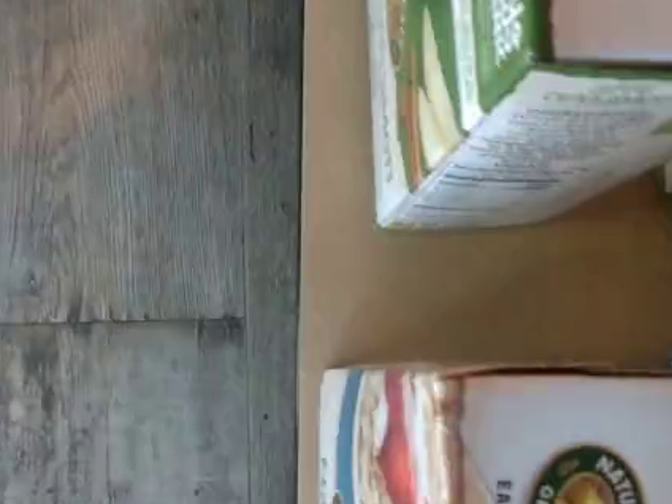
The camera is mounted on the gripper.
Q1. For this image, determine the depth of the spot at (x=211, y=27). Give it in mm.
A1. 465 millimeters

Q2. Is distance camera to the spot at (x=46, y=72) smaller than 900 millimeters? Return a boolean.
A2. True

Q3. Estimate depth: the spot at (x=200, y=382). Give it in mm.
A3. 441 millimeters

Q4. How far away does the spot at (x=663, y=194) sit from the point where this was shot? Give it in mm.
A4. 382 millimeters

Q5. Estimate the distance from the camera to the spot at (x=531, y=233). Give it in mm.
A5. 376 millimeters

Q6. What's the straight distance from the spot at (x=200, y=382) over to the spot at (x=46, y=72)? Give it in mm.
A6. 166 millimeters

